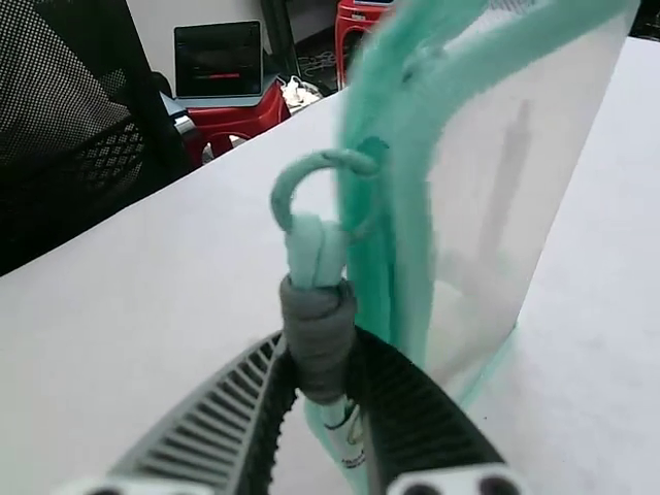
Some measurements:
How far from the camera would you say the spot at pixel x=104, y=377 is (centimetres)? about 30.2 cm
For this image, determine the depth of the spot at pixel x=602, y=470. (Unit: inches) about 8.5 in
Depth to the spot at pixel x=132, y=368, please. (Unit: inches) about 11.9 in
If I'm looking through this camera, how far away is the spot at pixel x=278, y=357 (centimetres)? about 11.4 cm
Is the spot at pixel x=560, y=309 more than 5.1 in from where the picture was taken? yes
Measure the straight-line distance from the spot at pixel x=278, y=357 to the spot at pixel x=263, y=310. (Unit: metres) about 0.206 m
